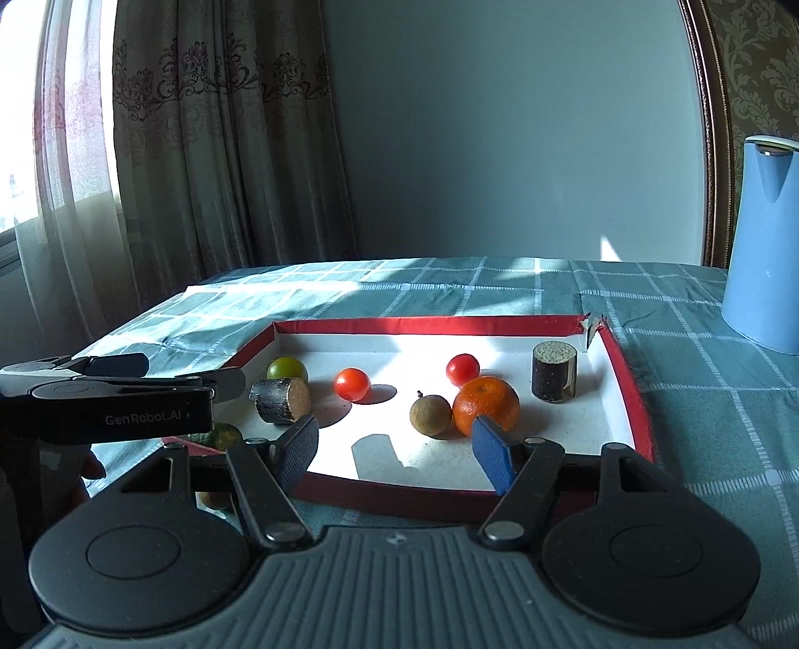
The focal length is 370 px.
- Which direction, as seen by the camera, would carry the brown longan away from the green tomato @ (286, 370) rather than toward it: right or left?
- Right.
- If the arm swaps the places of the green tomato @ (286, 370) and the brown longan, which way does the green tomato @ (286, 370) travel in the image, left or right?
- Right.
